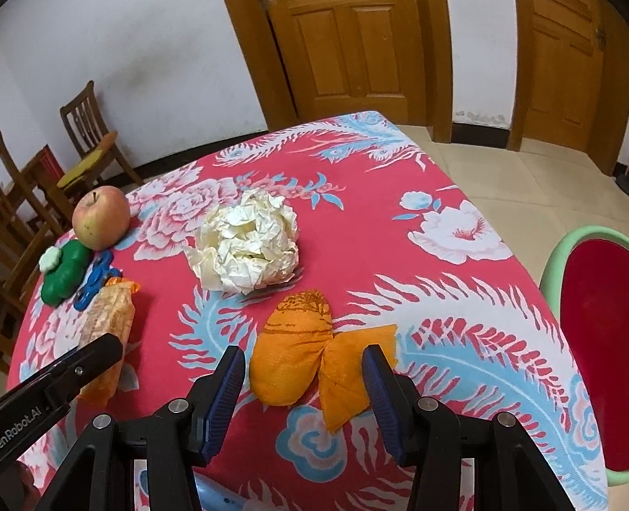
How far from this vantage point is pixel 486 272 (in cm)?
14.1

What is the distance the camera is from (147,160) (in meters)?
1.62

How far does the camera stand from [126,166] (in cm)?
145.8

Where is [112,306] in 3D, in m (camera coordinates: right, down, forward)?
(-0.135, 0.031, 0.146)

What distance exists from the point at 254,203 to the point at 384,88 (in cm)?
156.0

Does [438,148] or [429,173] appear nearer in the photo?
[429,173]

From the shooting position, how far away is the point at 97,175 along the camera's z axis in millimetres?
1211

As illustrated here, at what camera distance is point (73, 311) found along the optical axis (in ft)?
0.65

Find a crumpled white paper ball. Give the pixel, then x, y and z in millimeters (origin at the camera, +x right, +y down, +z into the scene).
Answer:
(249, 243), at (-33, -6, 139)

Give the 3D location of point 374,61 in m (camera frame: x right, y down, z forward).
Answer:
(0.334, -1.070, 1.208)

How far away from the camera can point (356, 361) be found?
114 millimetres

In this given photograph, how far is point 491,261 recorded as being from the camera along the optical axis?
14.5 centimetres

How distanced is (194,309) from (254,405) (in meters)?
0.08

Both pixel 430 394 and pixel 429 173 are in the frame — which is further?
pixel 429 173

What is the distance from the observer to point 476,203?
3.136 feet

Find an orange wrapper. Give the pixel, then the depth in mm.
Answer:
(303, 355), 113 mm

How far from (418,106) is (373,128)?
1.38 meters

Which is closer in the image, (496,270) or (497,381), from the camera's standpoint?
(497,381)

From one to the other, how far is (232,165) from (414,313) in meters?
0.25

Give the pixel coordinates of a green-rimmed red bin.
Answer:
[610,333]
